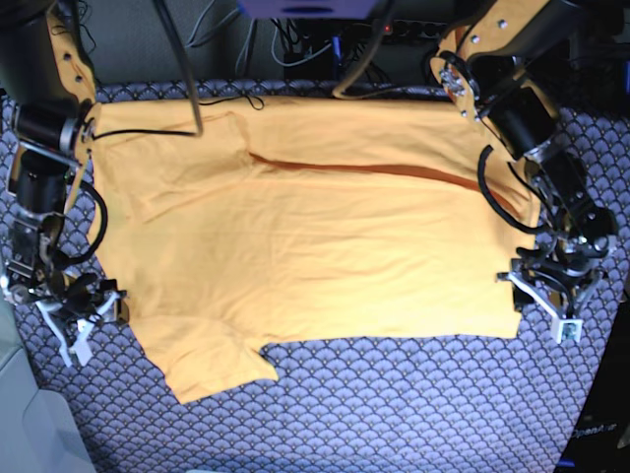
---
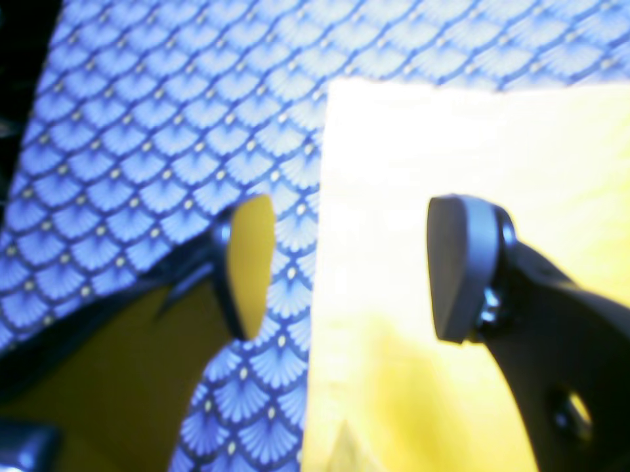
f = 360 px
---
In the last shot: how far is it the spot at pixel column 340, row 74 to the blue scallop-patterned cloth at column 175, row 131 approximately 11.8 centimeters
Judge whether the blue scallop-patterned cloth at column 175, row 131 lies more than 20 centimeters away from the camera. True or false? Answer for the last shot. true
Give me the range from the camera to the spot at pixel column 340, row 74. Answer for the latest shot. approximately 23.5 centimeters
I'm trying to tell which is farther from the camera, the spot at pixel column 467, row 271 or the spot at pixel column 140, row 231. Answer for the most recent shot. the spot at pixel column 140, row 231
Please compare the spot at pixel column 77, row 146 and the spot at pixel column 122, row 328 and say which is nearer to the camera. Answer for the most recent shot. the spot at pixel column 122, row 328
